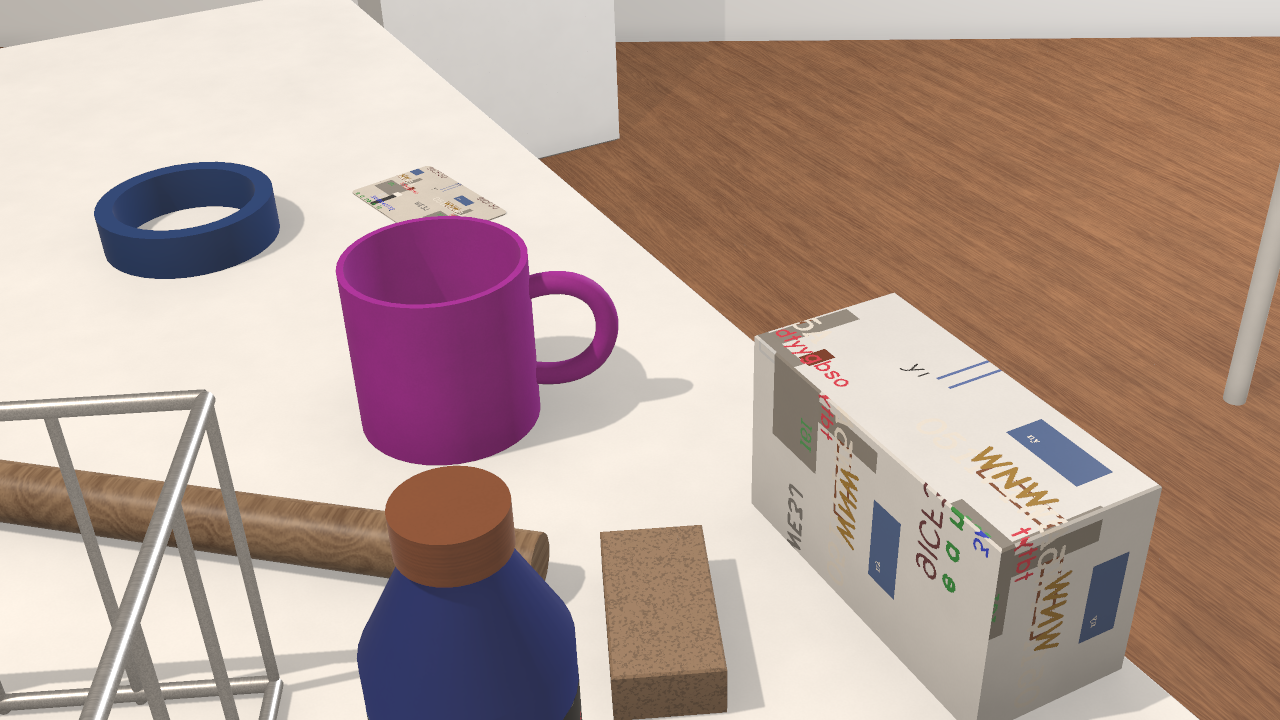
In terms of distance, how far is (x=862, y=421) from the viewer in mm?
464

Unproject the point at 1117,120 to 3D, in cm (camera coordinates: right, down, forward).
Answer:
(88.1, -44.2, 253.8)

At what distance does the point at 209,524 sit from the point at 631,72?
7.818 ft

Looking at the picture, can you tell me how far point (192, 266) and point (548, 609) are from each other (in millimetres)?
453

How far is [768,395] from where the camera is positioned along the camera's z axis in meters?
0.516

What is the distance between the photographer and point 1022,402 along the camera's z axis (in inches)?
18.54

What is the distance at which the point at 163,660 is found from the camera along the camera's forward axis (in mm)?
493

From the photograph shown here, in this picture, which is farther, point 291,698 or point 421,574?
point 291,698

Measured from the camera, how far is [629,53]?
2904mm

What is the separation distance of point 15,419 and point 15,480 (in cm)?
15.3

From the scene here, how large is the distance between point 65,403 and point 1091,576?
1.050 ft

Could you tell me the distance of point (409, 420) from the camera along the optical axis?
57.4 centimetres

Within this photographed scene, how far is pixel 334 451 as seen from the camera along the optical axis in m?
0.596

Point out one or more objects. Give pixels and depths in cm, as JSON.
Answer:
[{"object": "mug", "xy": [456, 350], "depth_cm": 55.6}]

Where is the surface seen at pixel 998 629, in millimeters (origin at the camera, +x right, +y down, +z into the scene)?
(111, 84, 427)

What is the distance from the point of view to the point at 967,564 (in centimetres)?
42.6

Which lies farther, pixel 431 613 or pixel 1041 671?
pixel 1041 671

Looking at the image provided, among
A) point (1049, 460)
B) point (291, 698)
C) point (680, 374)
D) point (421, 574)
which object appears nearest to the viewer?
point (421, 574)
